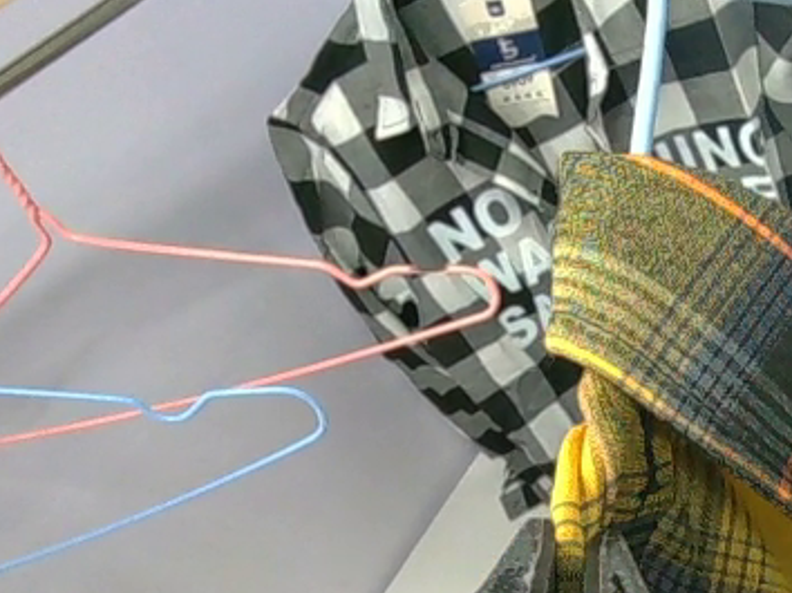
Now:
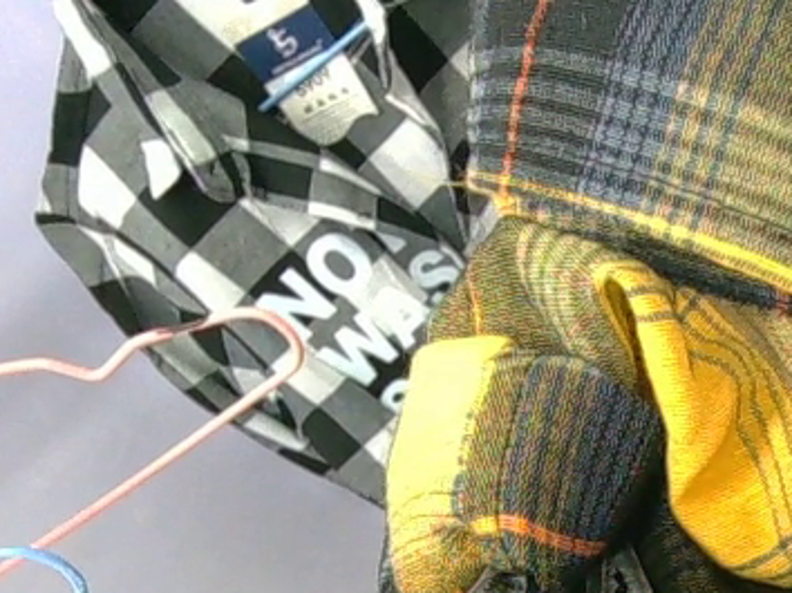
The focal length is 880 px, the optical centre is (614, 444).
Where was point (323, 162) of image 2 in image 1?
[512, 145]
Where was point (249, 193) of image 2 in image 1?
[453, 157]
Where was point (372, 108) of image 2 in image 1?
[555, 112]
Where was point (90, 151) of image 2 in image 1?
[337, 87]
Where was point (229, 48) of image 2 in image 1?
[465, 41]
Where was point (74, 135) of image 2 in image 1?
[329, 72]
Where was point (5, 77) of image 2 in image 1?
out of view
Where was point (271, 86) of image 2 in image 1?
[486, 76]
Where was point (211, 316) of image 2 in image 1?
[380, 231]
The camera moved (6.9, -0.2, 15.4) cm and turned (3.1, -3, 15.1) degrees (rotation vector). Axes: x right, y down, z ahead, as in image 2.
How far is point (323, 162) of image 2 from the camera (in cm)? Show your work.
Match in image 1: (512, 145)
Lens distortion: small
Without the rotation = (512, 145) rotated by (-3.1, 3, -15.1) degrees = (493, 228)
Disparity in x = 493 − 323 = 170 px
Pixels from centre = 493 − 614 = -121 px
Depth = (focal length × move right − pixels from centre × move ahead) ÷ disparity = (880 × 6.9 − (-121) × 15.4) ÷ 170 = (6072 − (-1863.4)) ÷ 170 = 7935.4 ÷ 170 = 46.7 cm
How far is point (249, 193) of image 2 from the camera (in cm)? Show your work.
Match in image 1: (453, 157)
Lens distortion: small
Without the rotation = (453, 157) rotated by (-3.1, 3, -15.1) degrees = (441, 255)
Disparity in x = 441 − 249 = 192 px
Pixels from centre = 441 − 614 = -173 px
Depth = (focal length × move right − pixels from centre × move ahead) ÷ disparity = (880 × 6.9 − (-173) × 15.4) ÷ 192 = (6072 − (-2664.2)) ÷ 192 = 8736.2 ÷ 192 = 45.5 cm
